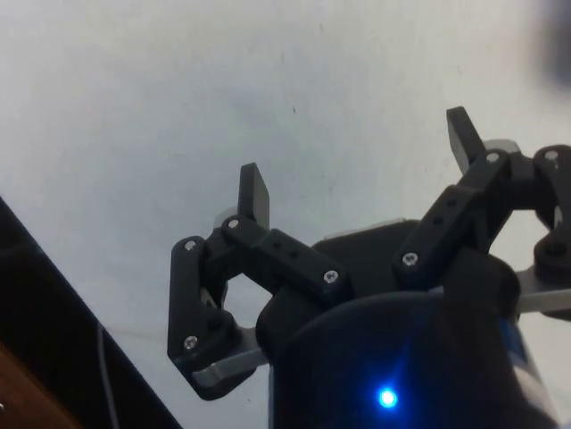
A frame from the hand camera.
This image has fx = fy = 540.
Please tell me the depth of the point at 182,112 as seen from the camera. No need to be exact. approx. 44 cm
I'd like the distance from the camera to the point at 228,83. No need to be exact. approx. 42 cm
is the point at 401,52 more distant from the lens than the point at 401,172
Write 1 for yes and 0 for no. 0
